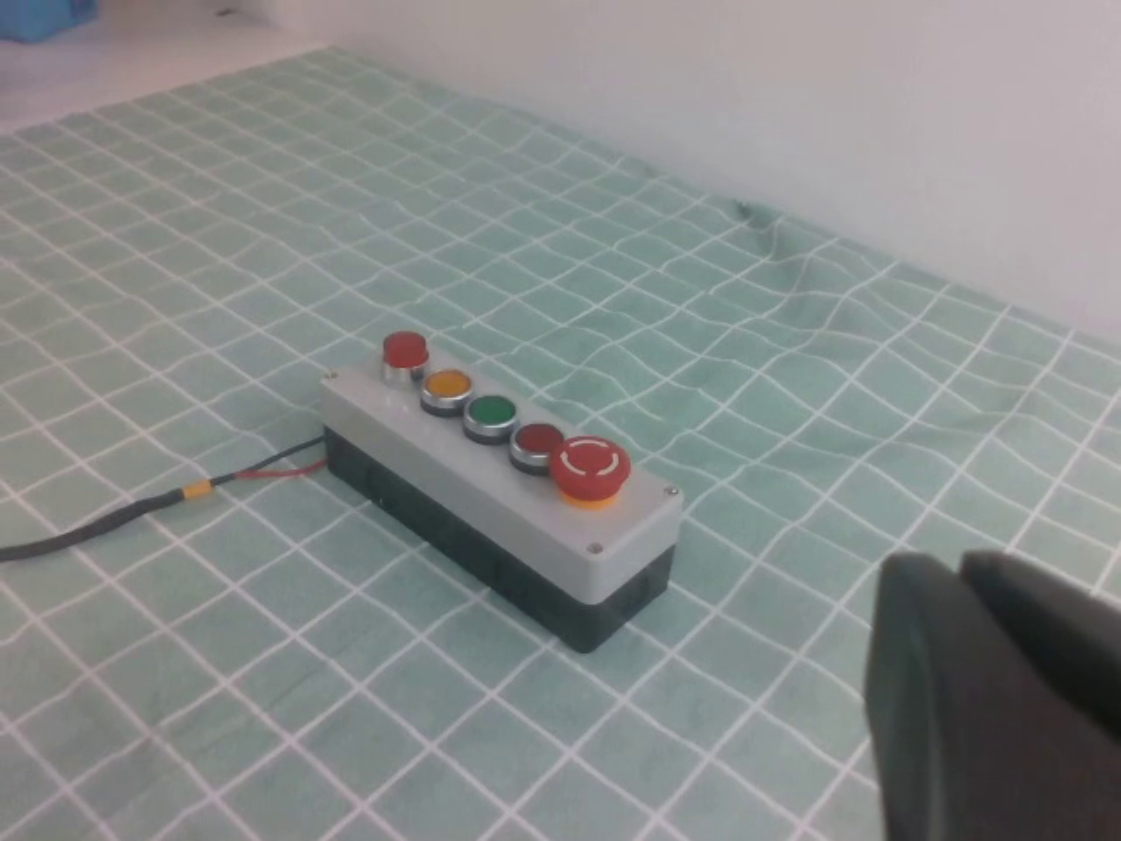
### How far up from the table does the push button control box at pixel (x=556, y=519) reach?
I'd say 0.085 metres.

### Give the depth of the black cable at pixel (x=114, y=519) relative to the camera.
The depth is 0.575 metres.

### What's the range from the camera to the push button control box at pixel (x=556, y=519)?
Depth: 0.499 metres.

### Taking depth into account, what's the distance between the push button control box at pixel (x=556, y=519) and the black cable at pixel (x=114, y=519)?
Roughly 0.249 metres in a straight line.

